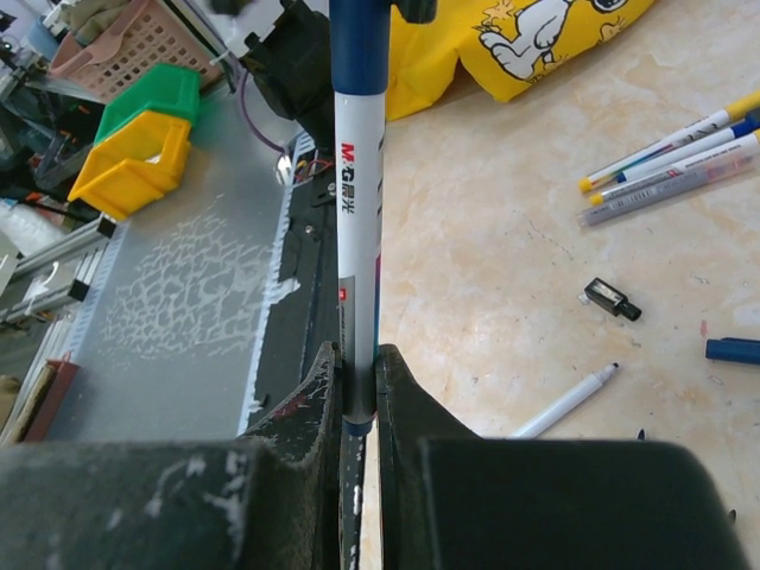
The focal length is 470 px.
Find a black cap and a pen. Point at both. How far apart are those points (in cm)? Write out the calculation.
Black cap: pixel (612, 298), depth ≈ 28.4 cm
Pen: pixel (359, 202), depth ≈ 10.2 cm
Gap in the image plane ≈ 14.9 cm
Depth gap = 28.4 - 10.2 = 18.2 cm
Distance = sqrt(gap in the image plane^2 + depth gap^2) = sqrt(14.9^2 + 18.2^2) = 23.5 cm
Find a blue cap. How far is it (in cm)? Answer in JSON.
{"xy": [733, 350], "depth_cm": 23.9}
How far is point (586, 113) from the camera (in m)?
0.376
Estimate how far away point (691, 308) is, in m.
0.268
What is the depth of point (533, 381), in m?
0.297
